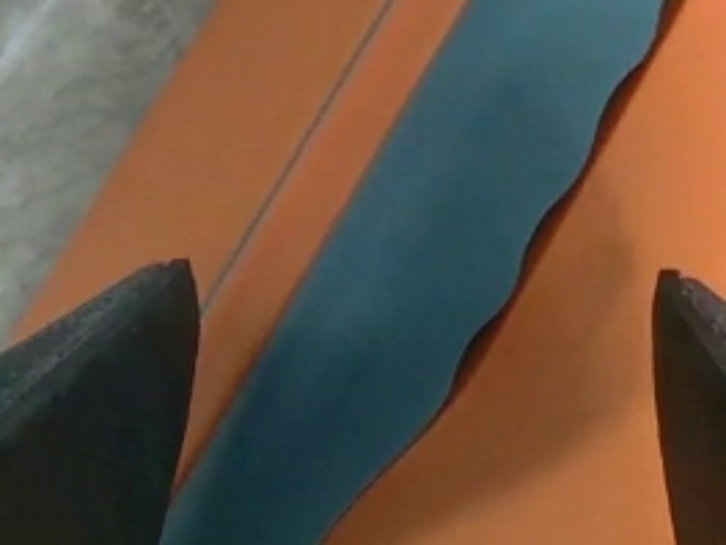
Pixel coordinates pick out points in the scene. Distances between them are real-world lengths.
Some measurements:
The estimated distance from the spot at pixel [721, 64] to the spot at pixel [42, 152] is 17.4cm.
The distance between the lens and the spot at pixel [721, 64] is 16.0cm.
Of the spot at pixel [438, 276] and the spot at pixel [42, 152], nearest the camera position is the spot at pixel [438, 276].
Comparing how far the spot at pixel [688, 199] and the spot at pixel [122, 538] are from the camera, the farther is the spot at pixel [688, 199].
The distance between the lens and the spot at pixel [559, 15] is 15.2cm.
